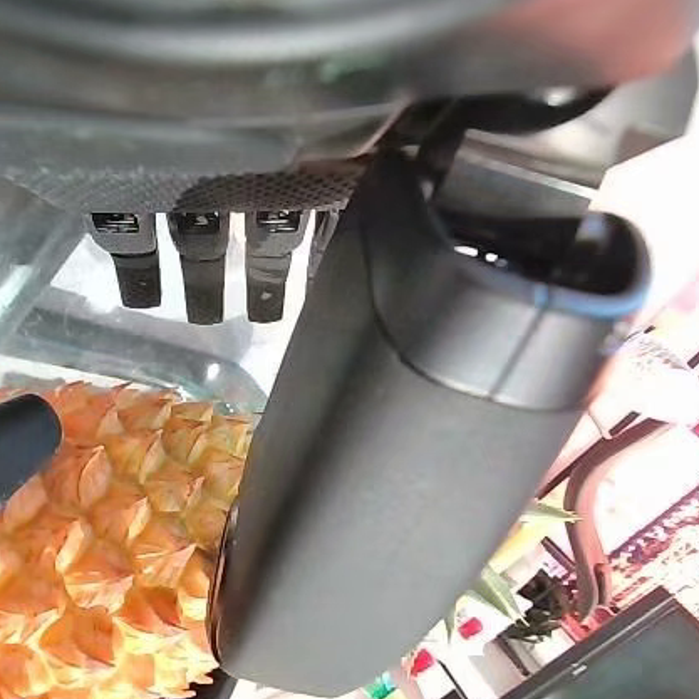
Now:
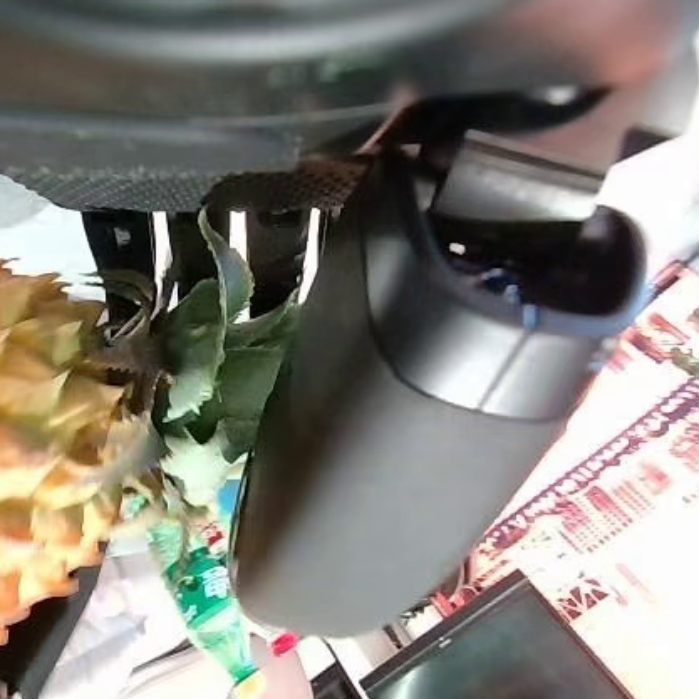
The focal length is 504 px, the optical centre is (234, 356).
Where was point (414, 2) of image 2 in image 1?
on the gripper
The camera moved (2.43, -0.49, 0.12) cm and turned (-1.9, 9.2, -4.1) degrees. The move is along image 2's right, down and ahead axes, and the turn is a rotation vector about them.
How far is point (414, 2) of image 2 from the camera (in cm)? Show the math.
In image 1: it moves with the camera, so can't triangulate
Depth: about 3.8 cm
